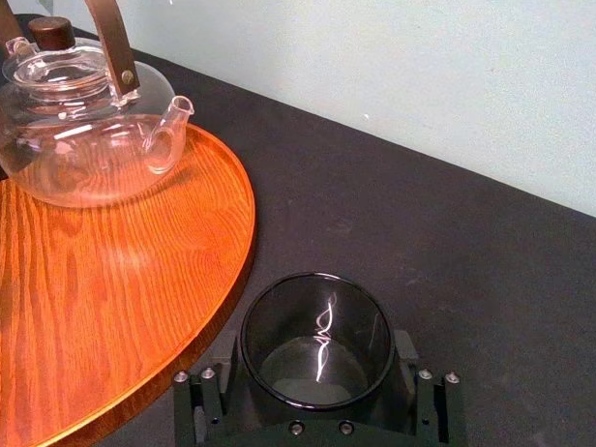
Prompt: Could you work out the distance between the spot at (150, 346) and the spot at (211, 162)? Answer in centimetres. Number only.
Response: 18.3

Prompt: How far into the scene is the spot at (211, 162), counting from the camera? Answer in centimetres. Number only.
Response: 34.8

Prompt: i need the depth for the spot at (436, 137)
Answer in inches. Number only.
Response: 14.5

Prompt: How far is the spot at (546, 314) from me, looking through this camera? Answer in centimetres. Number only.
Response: 23.7

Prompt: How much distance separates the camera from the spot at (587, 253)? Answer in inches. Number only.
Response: 10.9

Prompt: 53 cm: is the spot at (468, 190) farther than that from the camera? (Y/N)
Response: N

